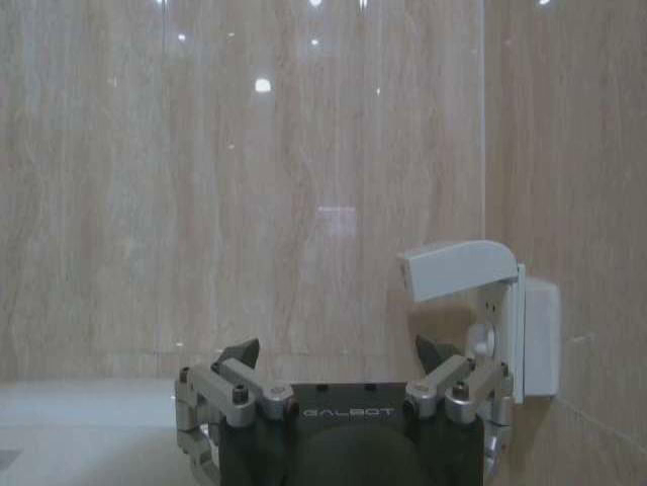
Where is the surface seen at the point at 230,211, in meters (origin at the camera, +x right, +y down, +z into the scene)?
(-0.133, -0.038, 0.455)

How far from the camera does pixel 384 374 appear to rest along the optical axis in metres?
0.45

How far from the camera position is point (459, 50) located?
0.45 meters

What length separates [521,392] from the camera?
13.10 inches

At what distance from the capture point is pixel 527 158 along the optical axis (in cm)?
39.6

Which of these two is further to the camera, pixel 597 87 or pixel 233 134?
pixel 233 134

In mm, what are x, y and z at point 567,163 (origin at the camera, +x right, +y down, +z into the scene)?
(249, -65, 331)

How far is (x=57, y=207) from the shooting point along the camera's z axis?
45.6 centimetres

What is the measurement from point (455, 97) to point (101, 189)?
507mm

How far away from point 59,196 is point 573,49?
2.143 ft

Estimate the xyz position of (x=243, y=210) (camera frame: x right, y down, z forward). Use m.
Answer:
(-0.116, -0.039, 0.454)

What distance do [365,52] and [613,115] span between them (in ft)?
0.92

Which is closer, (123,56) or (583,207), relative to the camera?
(583,207)

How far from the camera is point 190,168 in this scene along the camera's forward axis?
455 mm

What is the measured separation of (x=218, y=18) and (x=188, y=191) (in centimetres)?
18.6

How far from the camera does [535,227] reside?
37.4 cm

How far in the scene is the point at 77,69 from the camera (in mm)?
451

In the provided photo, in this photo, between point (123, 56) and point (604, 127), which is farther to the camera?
point (123, 56)

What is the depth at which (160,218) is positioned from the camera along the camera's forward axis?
45.5 cm

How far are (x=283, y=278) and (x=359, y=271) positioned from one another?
0.346 ft

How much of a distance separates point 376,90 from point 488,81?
158 mm
